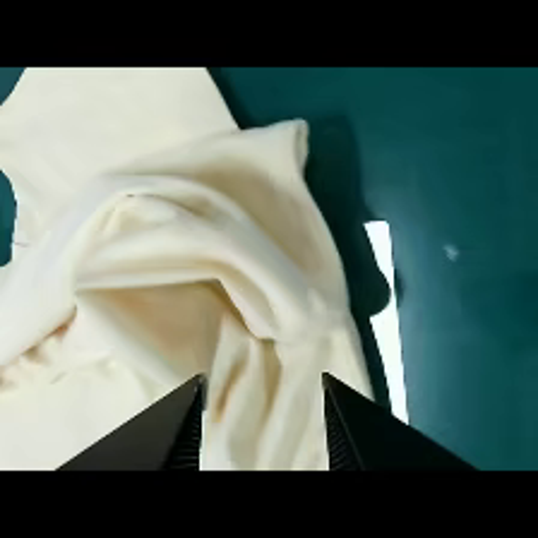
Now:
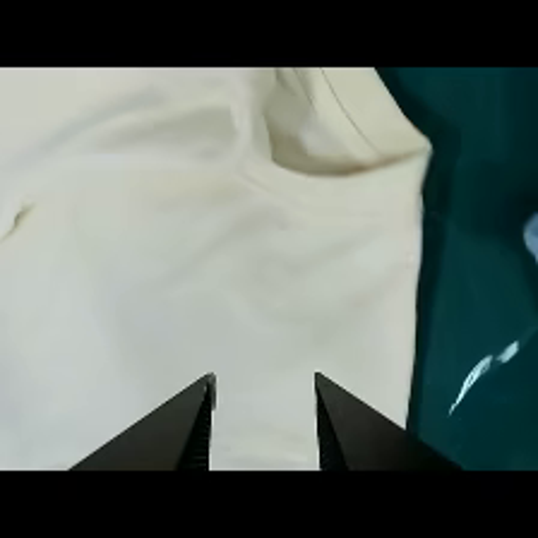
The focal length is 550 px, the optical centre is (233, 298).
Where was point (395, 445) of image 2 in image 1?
on the gripper
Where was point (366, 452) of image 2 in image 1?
on the gripper
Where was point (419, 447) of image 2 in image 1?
on the gripper
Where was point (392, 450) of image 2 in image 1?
on the gripper
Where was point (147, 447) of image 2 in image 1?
on the gripper
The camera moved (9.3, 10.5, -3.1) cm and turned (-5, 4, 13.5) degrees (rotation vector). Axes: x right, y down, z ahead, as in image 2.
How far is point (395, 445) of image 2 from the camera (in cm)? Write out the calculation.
Match in image 1: it moves with the camera, so can't triangulate
Estimated depth ≈ 11.4 cm
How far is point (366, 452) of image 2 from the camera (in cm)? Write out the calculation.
Match in image 1: it moves with the camera, so can't triangulate
Estimated depth ≈ 11.3 cm
